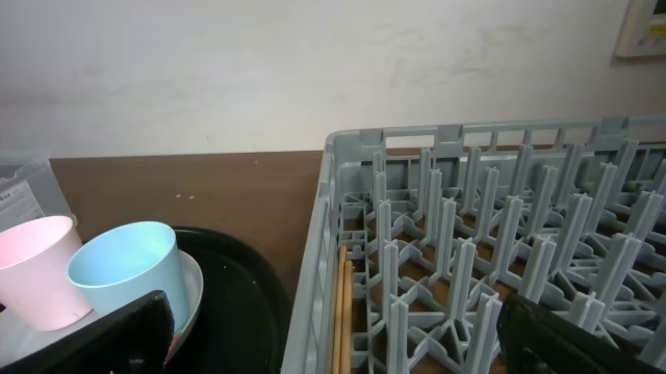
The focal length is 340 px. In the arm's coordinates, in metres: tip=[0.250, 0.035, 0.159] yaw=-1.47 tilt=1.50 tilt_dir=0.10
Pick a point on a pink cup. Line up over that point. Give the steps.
Pink cup: pixel (36, 264)
Where the gripper would land: below the picture
Error right in the picture ≈ -0.237 m
Error up in the picture ≈ 0.132 m
Picture right, in the arm's axes = (cos(yaw), sin(yaw)) = (cos(-1.47), sin(-1.47)) = (0.101, -0.995)
Picture up, in the arm's axes = (-sin(yaw), cos(yaw)) = (0.995, 0.101)
Move = error right × picture right + error up × picture up = -0.237 × (0.101, -0.995) + 0.132 × (0.995, 0.101) = (0.107, 0.249) m
Target = tip + move = (0.250, 0.035) + (0.107, 0.249) = (0.357, 0.284) m
Length of the move = √(0.107² + 0.249²) = 0.271 m
Lined up before moving (within 0.02 m)? 0.271 ≥ 0.02, so no
